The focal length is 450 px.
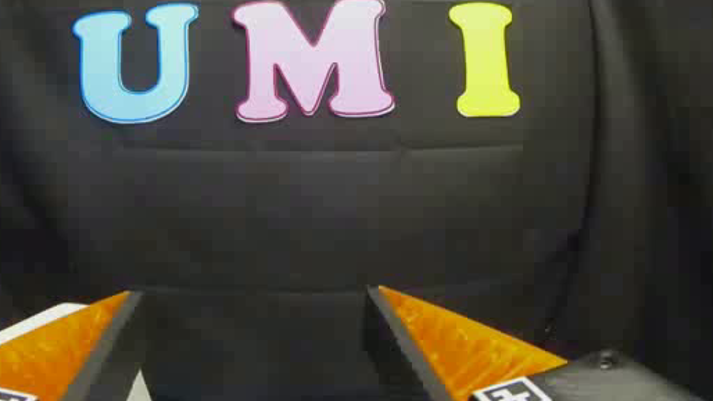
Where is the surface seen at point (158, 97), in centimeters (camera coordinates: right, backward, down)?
(-45.5, -95.3, -26.3)

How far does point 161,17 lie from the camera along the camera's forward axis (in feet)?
3.13

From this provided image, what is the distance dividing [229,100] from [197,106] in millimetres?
76

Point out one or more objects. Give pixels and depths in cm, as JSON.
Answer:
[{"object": "black cloth wall", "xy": [261, 211], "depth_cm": 99.7}]

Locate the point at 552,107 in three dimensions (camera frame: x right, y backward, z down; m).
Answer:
(0.501, -1.050, -0.234)

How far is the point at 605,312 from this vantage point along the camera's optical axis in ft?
3.34

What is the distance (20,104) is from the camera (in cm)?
90.4

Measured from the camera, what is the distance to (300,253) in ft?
3.35

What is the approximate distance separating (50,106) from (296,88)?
0.63 m

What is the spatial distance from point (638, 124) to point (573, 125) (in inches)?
7.12

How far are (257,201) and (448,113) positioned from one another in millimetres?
491

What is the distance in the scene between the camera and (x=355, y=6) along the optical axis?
99.8cm

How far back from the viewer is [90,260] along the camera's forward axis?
97.8cm

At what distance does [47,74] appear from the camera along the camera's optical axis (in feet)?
3.01

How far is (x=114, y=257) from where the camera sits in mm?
981
